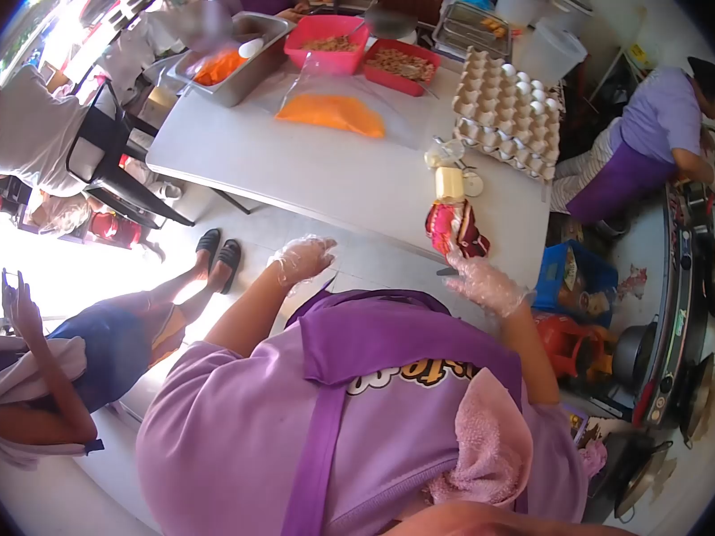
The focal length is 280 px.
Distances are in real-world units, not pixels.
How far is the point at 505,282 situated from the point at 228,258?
4.192 ft

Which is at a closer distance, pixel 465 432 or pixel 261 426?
pixel 465 432

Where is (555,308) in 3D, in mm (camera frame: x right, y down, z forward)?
(1044, 207, 1158)

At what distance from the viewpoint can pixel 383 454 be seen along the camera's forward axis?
0.13 m

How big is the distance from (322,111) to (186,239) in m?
1.19

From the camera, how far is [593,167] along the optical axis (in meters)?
0.75

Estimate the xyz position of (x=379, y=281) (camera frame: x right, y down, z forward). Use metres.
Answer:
(0.105, 0.066, 1.313)

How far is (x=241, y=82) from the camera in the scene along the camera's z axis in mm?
565

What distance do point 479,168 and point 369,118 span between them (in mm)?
300

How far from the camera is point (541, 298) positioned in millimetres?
1251

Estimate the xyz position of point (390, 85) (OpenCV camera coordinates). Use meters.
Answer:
(0.091, -0.513, 0.640)

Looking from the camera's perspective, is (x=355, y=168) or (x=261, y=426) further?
(x=355, y=168)

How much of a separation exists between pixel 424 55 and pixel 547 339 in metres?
1.16

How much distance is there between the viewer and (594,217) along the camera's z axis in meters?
1.02

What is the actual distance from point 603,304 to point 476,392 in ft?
5.52

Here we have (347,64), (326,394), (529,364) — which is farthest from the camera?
(347,64)

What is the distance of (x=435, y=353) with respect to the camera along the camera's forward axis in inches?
8.04

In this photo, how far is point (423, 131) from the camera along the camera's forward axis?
639 mm

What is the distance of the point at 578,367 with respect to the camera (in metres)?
0.82

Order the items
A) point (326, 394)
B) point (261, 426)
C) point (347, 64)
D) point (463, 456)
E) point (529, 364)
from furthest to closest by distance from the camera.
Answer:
1. point (347, 64)
2. point (529, 364)
3. point (326, 394)
4. point (261, 426)
5. point (463, 456)

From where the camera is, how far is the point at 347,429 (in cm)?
15.1

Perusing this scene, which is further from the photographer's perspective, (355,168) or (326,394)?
(355,168)

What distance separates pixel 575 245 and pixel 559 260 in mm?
177
